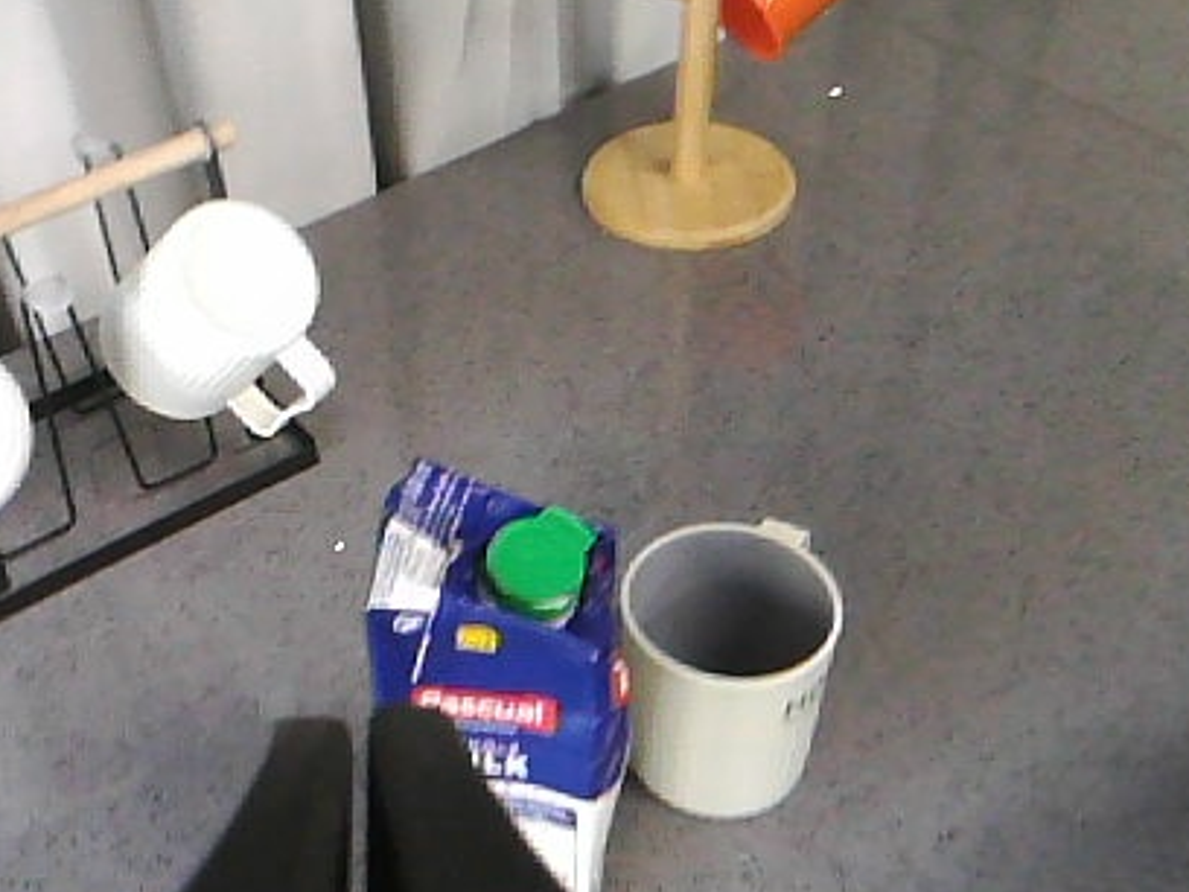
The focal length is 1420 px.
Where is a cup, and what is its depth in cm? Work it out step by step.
Location: (732, 607)
Edge pixels: (726, 522), (743, 813)
Size in the image = √((743 - 726)² + (813 - 522)²) = 291 px
Actual size ≈ 11.8 cm
Depth = focal length × actual size / size in the image = 1420 × 11.8 / 291 = 57.6 cm
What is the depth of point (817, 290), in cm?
82.9
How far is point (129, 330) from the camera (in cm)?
68.7
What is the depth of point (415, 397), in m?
0.802
